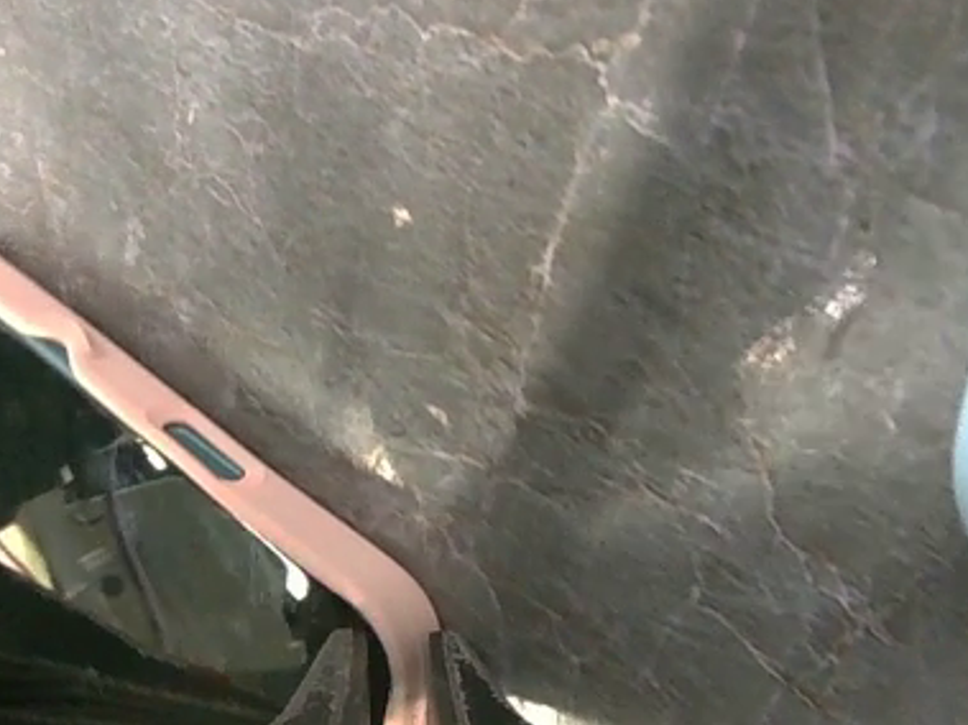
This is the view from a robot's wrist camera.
Where would you grab the phone at pixel (85,473), its right or left side, to pull it in toward the middle of the image?

Right

Which way must the camera pan, right or left, for the pink case at pixel (325,547) to leave the frame without ever passing the middle?

Right

